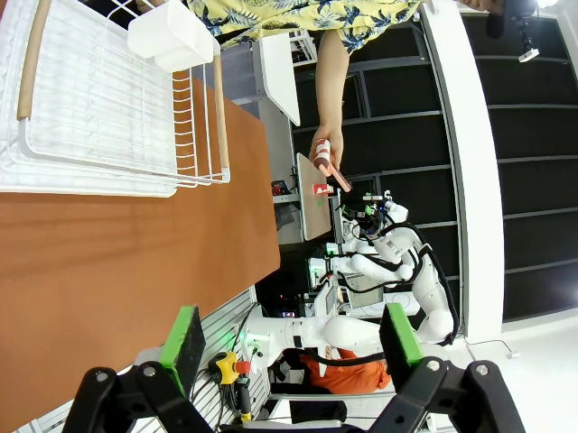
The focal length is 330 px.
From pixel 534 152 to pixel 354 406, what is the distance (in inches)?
127.66

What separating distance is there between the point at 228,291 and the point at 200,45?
1.961ft

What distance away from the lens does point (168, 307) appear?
587 millimetres

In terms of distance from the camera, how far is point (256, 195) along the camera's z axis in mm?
1135

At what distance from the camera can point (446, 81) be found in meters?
3.059

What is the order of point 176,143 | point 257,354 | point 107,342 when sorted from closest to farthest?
1. point 107,342
2. point 176,143
3. point 257,354

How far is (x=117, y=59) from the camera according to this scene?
48.9 centimetres

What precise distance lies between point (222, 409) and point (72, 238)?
0.722 m

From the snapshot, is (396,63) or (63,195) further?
(396,63)

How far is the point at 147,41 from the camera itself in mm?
445

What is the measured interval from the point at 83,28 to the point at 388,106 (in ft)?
11.372

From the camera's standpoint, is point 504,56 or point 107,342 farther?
point 504,56

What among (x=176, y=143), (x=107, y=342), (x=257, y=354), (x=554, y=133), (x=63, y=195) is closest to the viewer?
(x=63, y=195)

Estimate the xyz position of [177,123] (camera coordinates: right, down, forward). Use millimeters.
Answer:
(-248, -219, 681)

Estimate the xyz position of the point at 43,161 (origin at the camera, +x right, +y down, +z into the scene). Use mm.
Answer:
(-325, -79, 343)

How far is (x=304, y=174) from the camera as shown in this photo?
7.167 feet

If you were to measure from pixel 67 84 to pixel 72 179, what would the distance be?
148 mm

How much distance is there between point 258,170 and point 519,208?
10.704 ft

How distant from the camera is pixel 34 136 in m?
0.327

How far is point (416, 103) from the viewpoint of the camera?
331.2cm

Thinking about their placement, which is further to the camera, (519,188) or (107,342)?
(519,188)

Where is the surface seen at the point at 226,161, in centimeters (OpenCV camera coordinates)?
(-11.6, -11.2, 59.5)

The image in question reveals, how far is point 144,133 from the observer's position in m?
0.568
